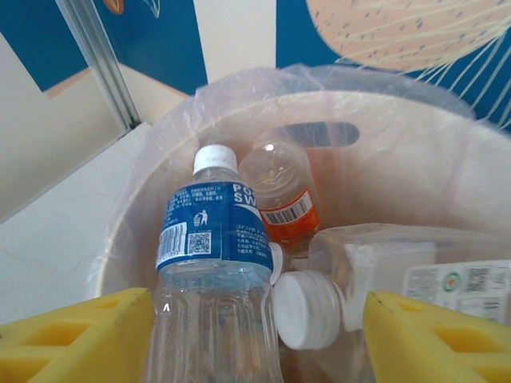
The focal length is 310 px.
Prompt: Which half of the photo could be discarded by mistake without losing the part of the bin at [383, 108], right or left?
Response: left

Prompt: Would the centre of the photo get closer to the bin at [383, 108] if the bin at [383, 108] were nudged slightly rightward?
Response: no

